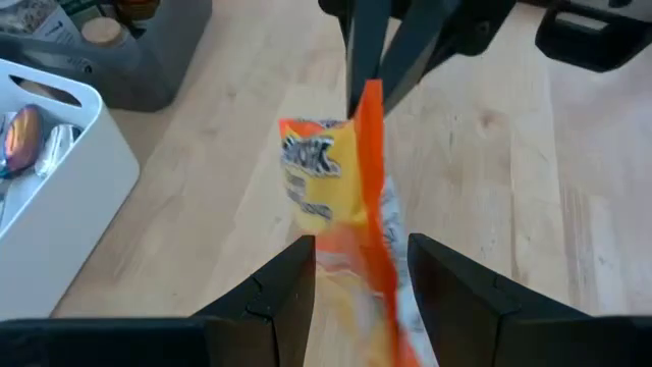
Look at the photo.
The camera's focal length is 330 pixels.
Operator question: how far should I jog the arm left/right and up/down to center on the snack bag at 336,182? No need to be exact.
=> Move 8 mm left and 23 mm up to align with the snack bag at 336,182.
